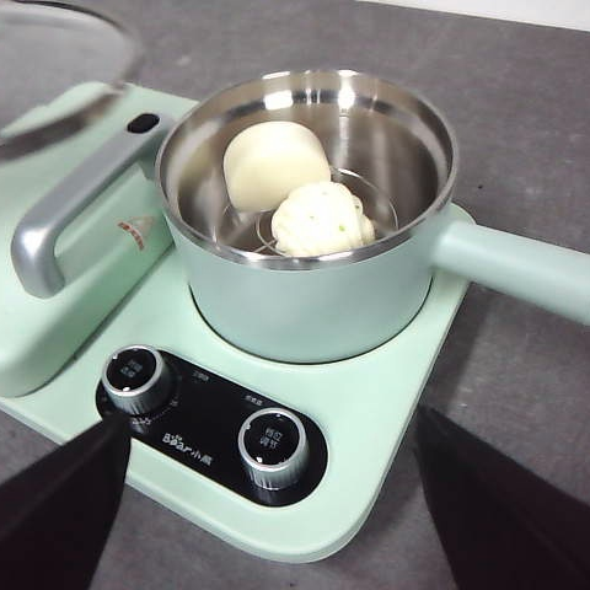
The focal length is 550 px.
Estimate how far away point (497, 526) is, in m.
0.085
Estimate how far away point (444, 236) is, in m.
0.274
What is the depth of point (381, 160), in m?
0.329
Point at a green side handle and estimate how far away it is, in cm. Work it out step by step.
Location: (525, 272)
Opposite edges: (516, 297), (535, 240)
Span in pixels = sqrt((535 - 516)**2 + (297 - 240)**2) = 60 px
Real span ~ 2.8 cm
Depth = focal length * real span / span in pixels = 550 * 2.8 / 60 = 25.7 cm
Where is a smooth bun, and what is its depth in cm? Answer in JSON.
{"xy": [275, 164], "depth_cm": 31.8}
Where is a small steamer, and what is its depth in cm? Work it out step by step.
Location: (310, 221)
Opposite edges: (368, 76), (404, 326)
Span in pixels = sqrt((404 - 368)**2 + (326 - 76)**2) = 253 px
Real span ~ 14.4 cm
Depth = focal length * real span / span in pixels = 550 * 14.4 / 253 = 31.3 cm
